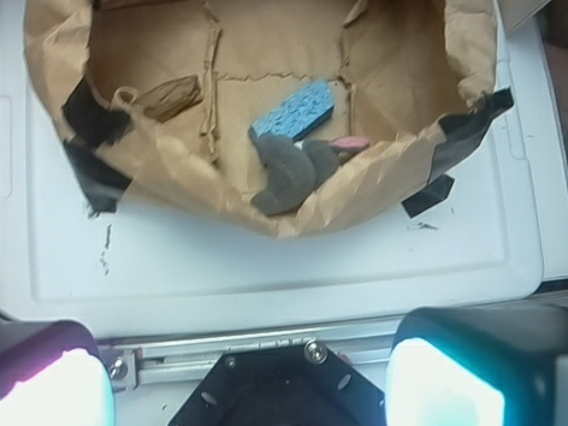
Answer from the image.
> How far away does the bare white counter @ (230, 261) sit from the point where this was shot? (in centimetres) Tell me briefly.
28.0 centimetres, roughly.
> What's the camera's distance to the spot at (332, 270)? (in centimetres) Tell me briefly.
It's 28.9 centimetres away.
> How far into the scene is the metal rail @ (211, 353), counting from the camera? (in centimetres) Tell me briefly.
I'd say 27.1 centimetres.
> Looking at this photo, what's the depth of the rolled-down brown paper bag @ (179, 172)? (in centimetres) Tell me briefly.
About 16.4 centimetres.
